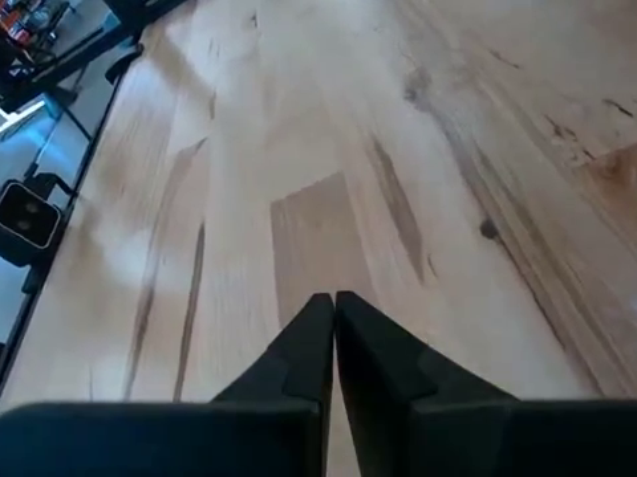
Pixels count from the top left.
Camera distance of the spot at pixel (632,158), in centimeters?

15.6

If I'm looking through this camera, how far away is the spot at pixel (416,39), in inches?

10.7

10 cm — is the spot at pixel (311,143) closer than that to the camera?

no

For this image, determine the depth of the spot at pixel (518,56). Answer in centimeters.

21.8

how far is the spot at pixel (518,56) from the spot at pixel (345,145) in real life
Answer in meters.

0.095

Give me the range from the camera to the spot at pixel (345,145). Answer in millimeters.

240

